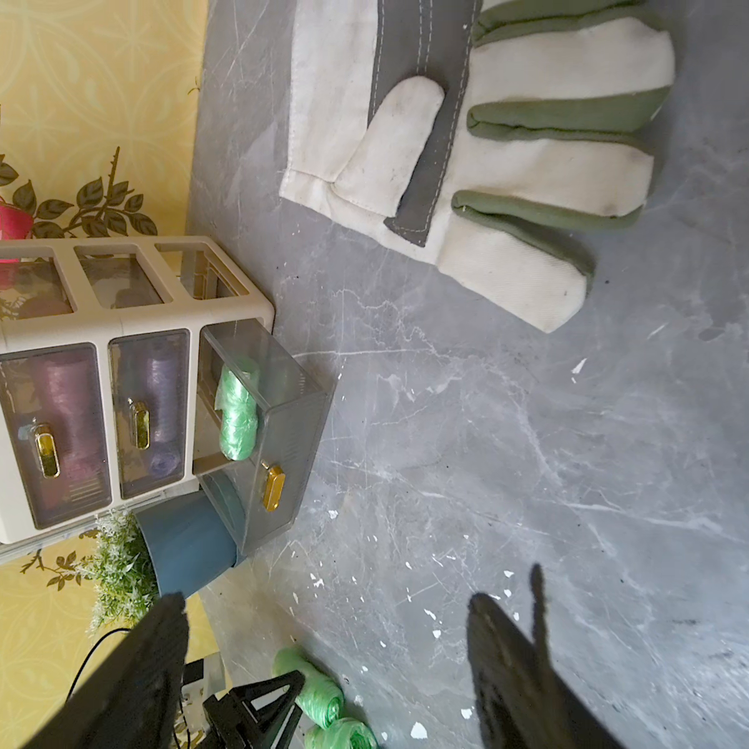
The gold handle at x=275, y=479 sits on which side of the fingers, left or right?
Left!
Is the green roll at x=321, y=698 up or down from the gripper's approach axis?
For pointing at the green roll at x=321, y=698, the required vertical shift in the gripper's own frame is down.
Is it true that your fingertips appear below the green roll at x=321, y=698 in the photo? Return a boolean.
False.
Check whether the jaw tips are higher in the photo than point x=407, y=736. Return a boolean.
True.
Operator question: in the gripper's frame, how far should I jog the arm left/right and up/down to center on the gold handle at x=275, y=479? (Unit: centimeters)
Shift 3.7 cm to the left and 15.2 cm down.
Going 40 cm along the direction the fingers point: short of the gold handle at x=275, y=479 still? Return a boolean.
false
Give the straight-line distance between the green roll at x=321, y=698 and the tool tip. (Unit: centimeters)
Close to 43.1 cm.
